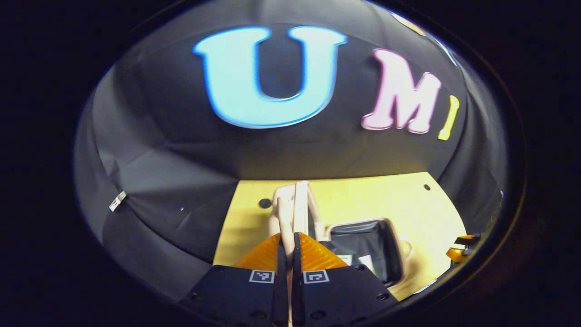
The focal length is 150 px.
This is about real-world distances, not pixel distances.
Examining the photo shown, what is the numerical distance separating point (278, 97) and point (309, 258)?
33.4 centimetres

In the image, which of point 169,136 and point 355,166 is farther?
point 355,166

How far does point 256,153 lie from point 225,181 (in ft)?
0.842

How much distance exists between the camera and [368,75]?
0.878ft

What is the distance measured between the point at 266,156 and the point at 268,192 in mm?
209

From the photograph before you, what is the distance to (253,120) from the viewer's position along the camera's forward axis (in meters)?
0.332

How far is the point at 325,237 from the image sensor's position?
13.68 inches

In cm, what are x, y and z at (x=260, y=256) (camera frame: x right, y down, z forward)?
(-2.0, 7.1, 8.0)

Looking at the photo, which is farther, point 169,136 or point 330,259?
point 169,136

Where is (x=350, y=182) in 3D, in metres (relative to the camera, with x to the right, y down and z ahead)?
(0.286, 0.087, 0.636)

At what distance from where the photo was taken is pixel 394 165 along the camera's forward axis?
54.4cm

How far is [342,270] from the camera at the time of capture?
0.197 ft

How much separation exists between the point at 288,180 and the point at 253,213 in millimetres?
226

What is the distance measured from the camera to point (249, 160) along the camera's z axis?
0.489m

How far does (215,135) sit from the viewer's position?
1.219 feet

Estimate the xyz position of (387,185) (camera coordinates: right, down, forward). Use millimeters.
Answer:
(486, 112, 596)

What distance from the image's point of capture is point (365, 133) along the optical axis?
40.5 centimetres

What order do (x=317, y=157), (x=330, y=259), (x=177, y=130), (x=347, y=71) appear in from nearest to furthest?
(x=330, y=259) < (x=347, y=71) < (x=177, y=130) < (x=317, y=157)

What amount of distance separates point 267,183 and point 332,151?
0.333 meters

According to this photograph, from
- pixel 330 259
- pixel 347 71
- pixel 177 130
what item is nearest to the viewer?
pixel 330 259

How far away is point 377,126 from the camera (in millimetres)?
385

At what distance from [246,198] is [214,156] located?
242 mm

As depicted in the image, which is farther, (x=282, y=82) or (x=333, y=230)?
(x=333, y=230)
